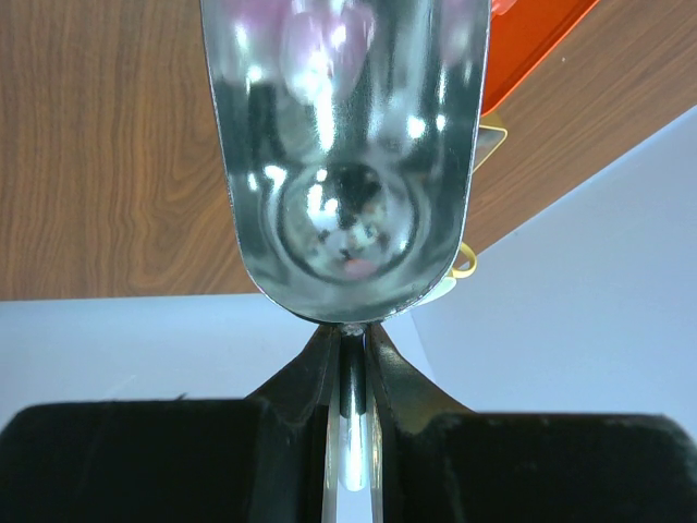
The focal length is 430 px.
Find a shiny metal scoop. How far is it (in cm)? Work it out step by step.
Pixel: (346, 102)
Edge pixels: (224, 161), (472, 161)
Span in the image = 472 - 224 = 248 px
True span ≈ 6.1 cm
Distance from the camera = focal length · true span / span in the image = 430 · 6.1 / 248 = 10.6 cm
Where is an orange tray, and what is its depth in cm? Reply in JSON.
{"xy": [526, 33], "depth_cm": 27.9}
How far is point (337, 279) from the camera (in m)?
0.118
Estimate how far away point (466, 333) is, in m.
0.769
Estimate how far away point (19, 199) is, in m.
0.321
